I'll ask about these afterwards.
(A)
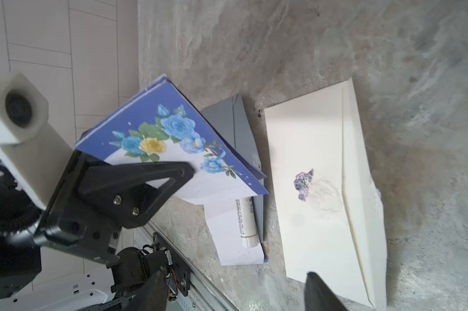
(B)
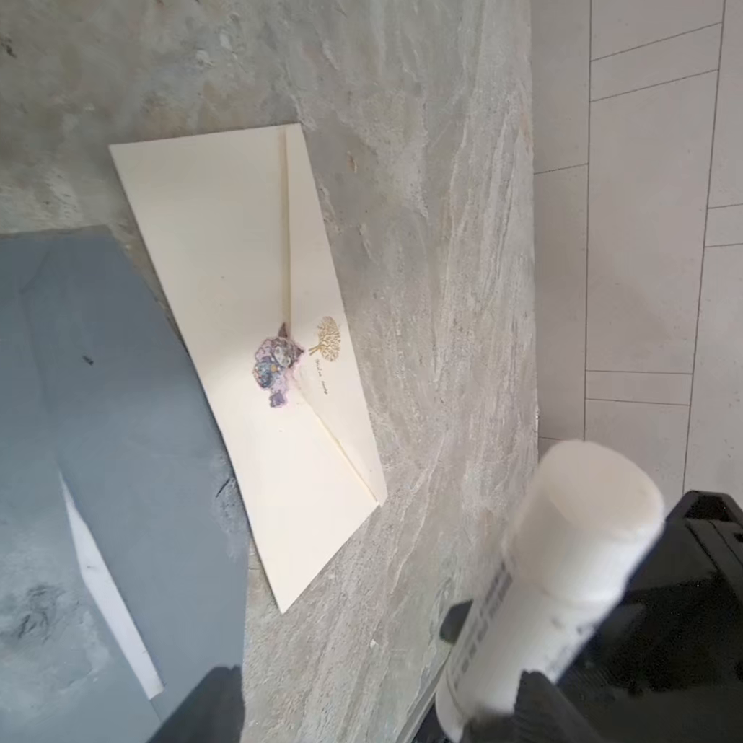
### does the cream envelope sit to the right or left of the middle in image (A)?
Right

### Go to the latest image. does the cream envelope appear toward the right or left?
Left

